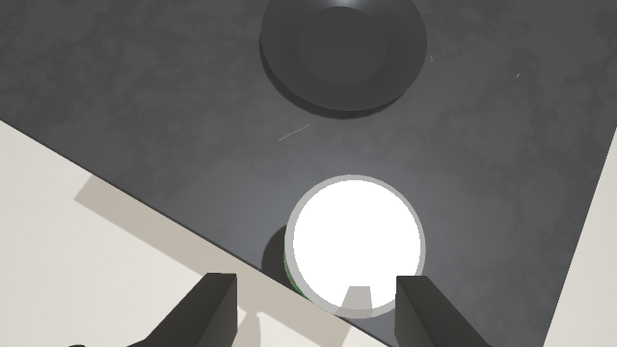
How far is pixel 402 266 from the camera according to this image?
6.74 inches

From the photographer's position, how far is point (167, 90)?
1.048 ft

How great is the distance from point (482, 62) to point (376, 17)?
0.104m

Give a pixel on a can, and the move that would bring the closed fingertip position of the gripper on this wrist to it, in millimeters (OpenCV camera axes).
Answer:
(353,245), offset (18, -9, 52)

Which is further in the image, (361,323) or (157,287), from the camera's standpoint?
(157,287)

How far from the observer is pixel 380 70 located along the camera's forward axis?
0.332 m

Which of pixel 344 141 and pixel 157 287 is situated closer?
pixel 344 141

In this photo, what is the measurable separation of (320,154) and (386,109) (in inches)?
2.79

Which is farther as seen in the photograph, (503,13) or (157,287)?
(157,287)

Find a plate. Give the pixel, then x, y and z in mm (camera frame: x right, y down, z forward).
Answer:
(344, 49), at (32, -109, 336)

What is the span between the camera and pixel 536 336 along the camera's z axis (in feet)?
0.933

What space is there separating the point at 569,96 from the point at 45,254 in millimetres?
1208

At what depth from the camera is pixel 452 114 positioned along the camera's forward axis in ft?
1.084

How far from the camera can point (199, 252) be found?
1.063 m

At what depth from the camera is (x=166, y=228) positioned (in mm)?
1074

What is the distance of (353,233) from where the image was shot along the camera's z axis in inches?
6.85

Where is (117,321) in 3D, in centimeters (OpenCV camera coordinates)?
(-50.2, 38.9, 100.2)

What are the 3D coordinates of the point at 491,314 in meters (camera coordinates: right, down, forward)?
(0.137, 0.106, 0.287)

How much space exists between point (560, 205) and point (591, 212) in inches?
42.68
